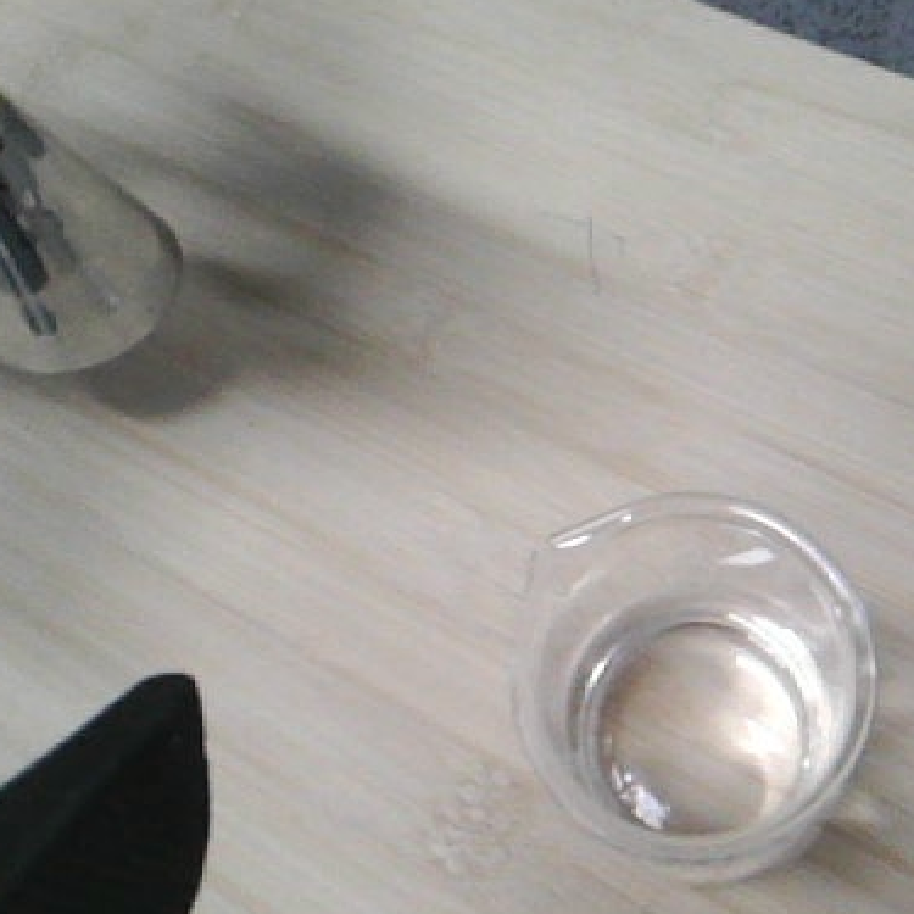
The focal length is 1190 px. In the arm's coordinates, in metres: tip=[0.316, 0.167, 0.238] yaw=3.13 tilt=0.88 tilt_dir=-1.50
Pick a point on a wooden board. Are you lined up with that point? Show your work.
Wooden board: pixel (556, 244)
Spot straight below the gripper: (667, 898)
Offset right in the picture ~ -0.017 m
Offset up in the picture ~ 0.134 m
Picture right, in the arm's axes = (cos(yaw), sin(yaw)) = (cos(3.13), sin(3.13)) = (-1.000, 0.012)
Picture up, in the arm's axes = (-sin(yaw), cos(yaw)) = (-0.012, -1.000)
Move = offset right * picture right + offset up * picture up = -0.017 * (-1.000, 0.012) + 0.134 * (-0.012, -1.000) = (0.015, -0.134) m
Goal = tip + move = (0.316, 0.167) + (0.015, -0.134) = (0.331, 0.033) m
Distance to move = sqrt(0.015**2 + (-0.134)**2) = 0.135 m
Lined up (within 0.02 m)? 0.135 >= 0.02, so no
